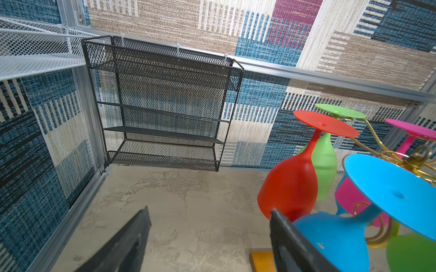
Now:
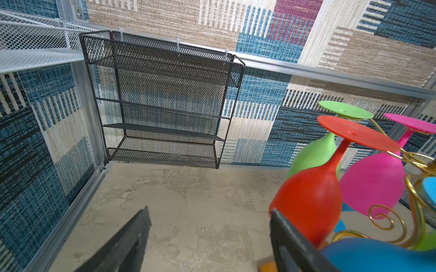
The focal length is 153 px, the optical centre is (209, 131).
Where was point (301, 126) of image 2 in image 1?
[300, 129]
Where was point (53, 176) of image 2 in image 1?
[53, 179]
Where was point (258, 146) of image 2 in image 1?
[257, 149]
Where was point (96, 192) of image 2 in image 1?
[96, 195]
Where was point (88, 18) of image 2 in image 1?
[90, 23]
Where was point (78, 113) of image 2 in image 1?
[79, 116]
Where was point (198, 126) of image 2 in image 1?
[198, 129]
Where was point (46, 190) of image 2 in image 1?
[47, 193]
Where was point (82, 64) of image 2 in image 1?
[83, 69]
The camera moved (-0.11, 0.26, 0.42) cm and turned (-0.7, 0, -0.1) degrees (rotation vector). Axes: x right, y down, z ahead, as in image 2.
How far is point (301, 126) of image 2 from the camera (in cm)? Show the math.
Same point in image 1: (300, 129)
Lens distortion: small
Corrected for the turn = (300, 129) rotated by (0.7, 0, 0.1) degrees = (300, 127)
Shift in x = 300 - 301 = -1 px, too small to triangulate
Depth by eye ≈ 62.9 cm
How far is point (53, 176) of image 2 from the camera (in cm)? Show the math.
Same point in image 1: (53, 179)
Lens distortion: small
Corrected for the turn = (53, 179) rotated by (0.7, 0, 0.1) degrees = (54, 177)
Shift in x = 54 - 53 = 1 px, too small to triangulate
Depth by eye ≈ 37.7 cm
